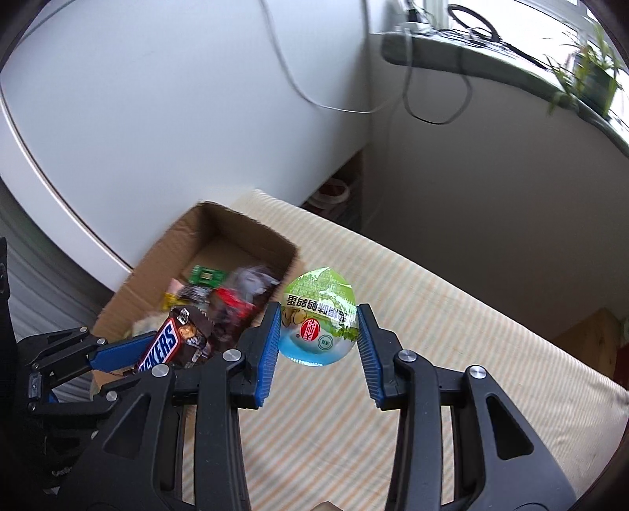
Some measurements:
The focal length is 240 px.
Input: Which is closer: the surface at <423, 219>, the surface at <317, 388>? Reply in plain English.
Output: It's the surface at <317, 388>.
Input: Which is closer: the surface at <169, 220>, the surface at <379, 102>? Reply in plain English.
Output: It's the surface at <169, 220>.
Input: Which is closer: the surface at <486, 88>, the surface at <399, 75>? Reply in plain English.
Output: It's the surface at <486, 88>.
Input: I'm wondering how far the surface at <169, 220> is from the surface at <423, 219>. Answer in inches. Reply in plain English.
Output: Just about 26.1 inches.
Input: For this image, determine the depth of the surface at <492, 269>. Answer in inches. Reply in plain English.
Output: The surface at <492, 269> sits about 24.0 inches away.
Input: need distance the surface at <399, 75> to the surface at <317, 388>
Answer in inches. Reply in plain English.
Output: I get 23.0 inches.
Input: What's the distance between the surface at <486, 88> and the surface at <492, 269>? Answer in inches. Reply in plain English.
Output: Just about 20.8 inches.
